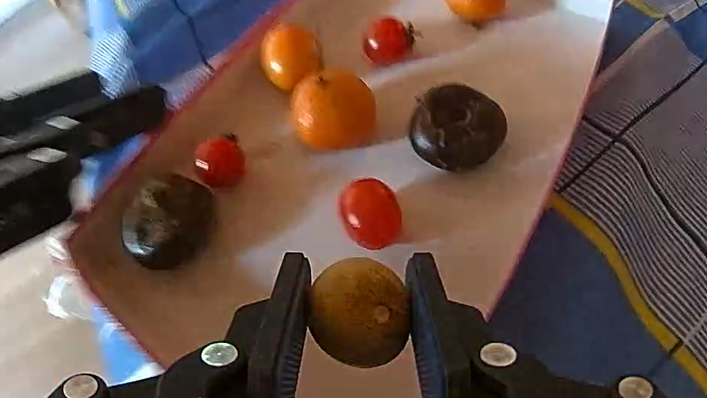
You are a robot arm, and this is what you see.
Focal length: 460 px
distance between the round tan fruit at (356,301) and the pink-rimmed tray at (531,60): 20cm
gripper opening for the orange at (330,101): 4cm
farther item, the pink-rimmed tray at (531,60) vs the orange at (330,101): The pink-rimmed tray
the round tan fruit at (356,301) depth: 10cm
